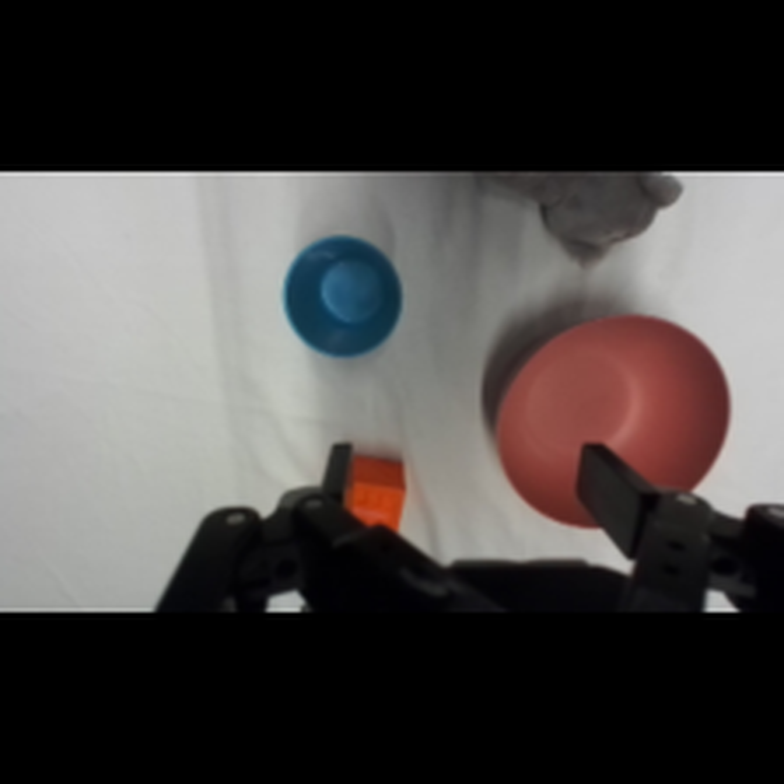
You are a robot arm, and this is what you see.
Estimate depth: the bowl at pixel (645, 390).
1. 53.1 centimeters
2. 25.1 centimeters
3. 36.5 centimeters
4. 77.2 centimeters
3
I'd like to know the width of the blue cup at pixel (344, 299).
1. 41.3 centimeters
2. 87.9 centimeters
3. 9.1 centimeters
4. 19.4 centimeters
3
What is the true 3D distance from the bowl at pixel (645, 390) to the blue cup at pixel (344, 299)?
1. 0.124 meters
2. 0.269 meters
2
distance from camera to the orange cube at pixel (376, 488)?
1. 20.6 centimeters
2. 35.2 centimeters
2
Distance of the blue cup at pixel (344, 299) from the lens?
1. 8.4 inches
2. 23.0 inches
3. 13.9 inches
3
